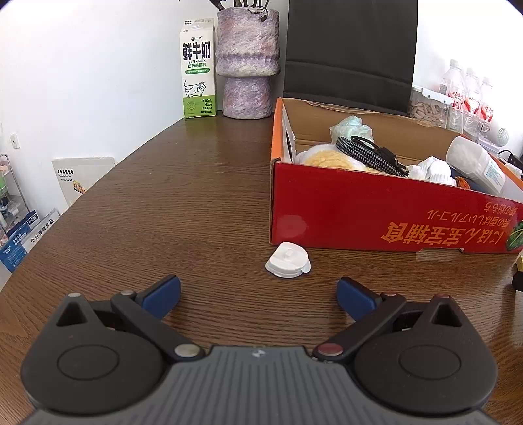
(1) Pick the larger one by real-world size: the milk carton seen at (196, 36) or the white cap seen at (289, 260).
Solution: The milk carton.
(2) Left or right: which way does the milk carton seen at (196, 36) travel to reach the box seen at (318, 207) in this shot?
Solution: Right.
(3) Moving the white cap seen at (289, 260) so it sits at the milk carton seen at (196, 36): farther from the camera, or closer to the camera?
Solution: Farther.
